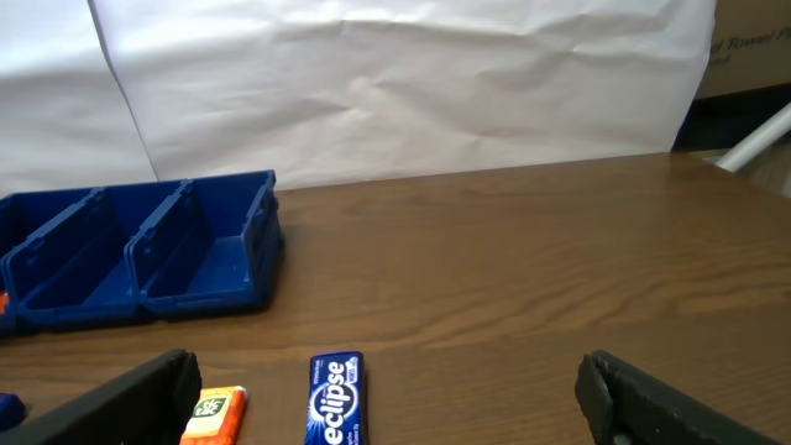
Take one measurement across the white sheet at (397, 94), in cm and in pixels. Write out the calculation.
True size ≈ 81.4 cm
Edge pixels: (129, 94), (695, 94)
Apparent size = 695 − 129 = 566 px
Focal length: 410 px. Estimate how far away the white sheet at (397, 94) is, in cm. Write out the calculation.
Distance = focal length × true size / apparent size = 410 × 81.4 / 566 = 59.0 cm
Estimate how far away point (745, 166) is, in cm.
79.7
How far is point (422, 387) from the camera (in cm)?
29.5
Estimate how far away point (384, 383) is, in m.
0.300
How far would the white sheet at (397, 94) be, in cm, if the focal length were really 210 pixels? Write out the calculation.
Distance = focal length × true size / apparent size = 210 × 81.4 / 566 = 30.2 cm
